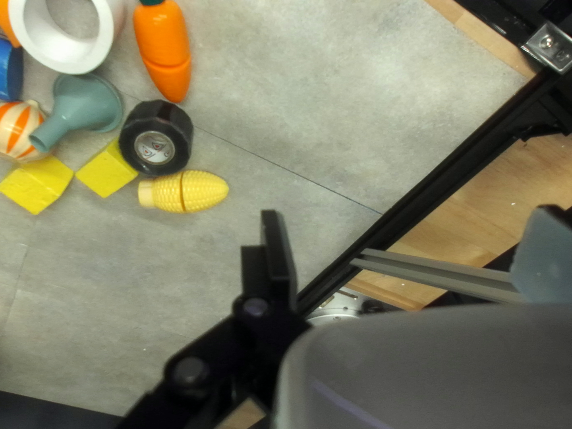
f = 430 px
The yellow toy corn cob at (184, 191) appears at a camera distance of 36.1 cm.
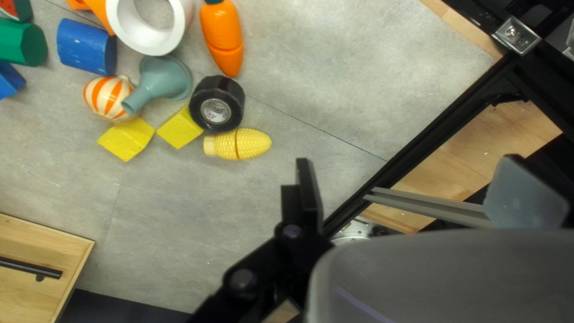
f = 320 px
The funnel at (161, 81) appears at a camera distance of 32.3 cm.
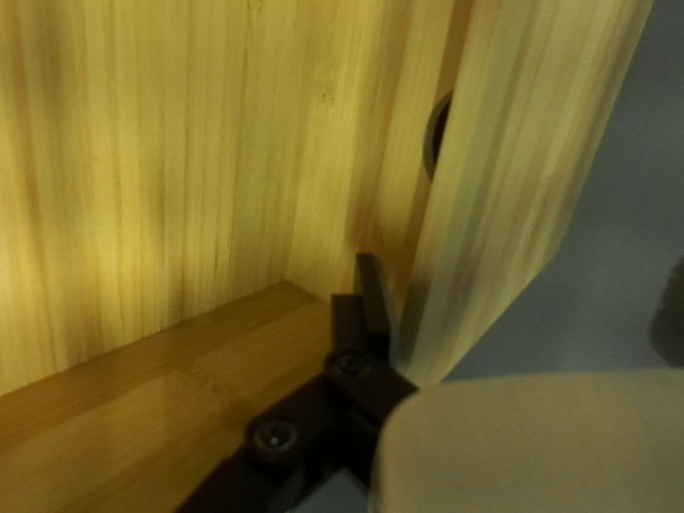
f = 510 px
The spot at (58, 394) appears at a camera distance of 13.0 cm.
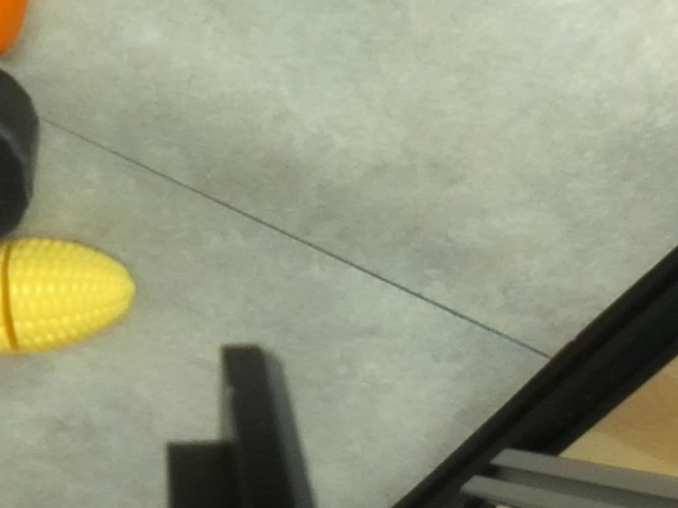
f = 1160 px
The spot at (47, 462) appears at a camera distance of 45.4 cm.
